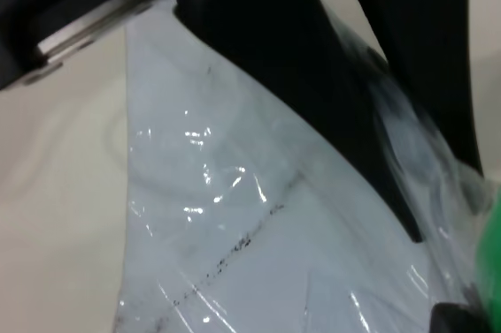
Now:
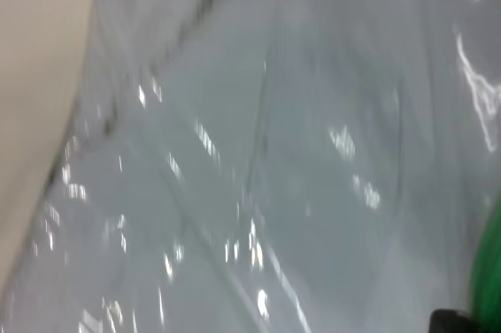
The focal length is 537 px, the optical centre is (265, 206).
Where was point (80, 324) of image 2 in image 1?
out of view
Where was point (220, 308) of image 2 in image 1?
out of view
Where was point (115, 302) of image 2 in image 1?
out of view
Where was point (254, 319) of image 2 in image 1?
out of view
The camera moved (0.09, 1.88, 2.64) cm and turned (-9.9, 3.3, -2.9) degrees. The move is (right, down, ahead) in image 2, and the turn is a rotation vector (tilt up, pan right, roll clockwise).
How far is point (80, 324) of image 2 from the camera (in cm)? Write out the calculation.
In image 1: out of view, so can't triangulate
Estimated depth ≈ 25.7 cm
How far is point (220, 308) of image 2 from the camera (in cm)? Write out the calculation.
In image 1: out of view, so can't triangulate
Estimated depth ≈ 24.0 cm
